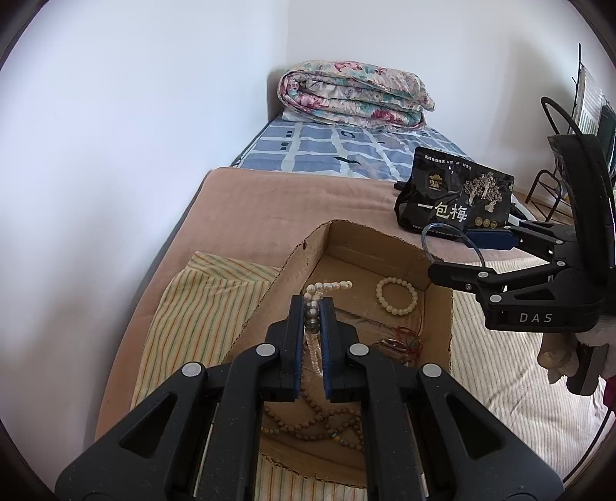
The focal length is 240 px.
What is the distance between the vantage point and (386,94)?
880mm

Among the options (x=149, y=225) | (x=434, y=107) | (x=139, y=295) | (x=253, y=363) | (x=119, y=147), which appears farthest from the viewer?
(x=434, y=107)

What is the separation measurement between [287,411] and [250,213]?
31.5 cm

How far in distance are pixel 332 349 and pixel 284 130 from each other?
0.956 meters

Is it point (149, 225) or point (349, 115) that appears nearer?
point (149, 225)

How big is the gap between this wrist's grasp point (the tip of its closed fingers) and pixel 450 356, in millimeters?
146

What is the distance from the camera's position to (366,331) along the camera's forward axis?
9.62 inches

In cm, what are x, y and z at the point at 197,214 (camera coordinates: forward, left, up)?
(38.6, 19.7, 5.2)

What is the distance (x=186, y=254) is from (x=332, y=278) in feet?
0.687

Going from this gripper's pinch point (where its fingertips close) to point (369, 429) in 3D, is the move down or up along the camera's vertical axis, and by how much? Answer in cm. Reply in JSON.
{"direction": "down", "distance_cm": 1.7}

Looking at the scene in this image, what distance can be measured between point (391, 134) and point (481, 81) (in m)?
1.071

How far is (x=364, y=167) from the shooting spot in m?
0.606

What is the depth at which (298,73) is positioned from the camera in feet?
2.653

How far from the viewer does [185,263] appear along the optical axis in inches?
11.85

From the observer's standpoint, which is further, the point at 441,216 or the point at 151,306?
the point at 441,216

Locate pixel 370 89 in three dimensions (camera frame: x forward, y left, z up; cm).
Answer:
(87.1, -27.2, 68.2)

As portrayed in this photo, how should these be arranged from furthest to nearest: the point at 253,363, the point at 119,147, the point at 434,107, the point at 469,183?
the point at 434,107 → the point at 469,183 → the point at 119,147 → the point at 253,363

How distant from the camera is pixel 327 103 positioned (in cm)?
91.5

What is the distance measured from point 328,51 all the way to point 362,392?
1.599 meters

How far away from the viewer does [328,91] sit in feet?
2.904

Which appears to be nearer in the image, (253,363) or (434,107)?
(253,363)

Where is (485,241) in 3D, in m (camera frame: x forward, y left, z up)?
(0.177, -0.164, 0.002)

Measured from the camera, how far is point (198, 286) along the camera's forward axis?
0.276 meters

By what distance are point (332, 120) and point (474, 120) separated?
3.981 feet

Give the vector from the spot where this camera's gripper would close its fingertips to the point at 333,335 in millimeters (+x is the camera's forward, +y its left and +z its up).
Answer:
(-41, -10, -2)

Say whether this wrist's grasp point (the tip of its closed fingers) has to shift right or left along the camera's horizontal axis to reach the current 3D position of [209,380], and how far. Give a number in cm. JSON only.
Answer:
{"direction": "left", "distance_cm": 3.4}

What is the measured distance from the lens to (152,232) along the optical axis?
30.4 centimetres
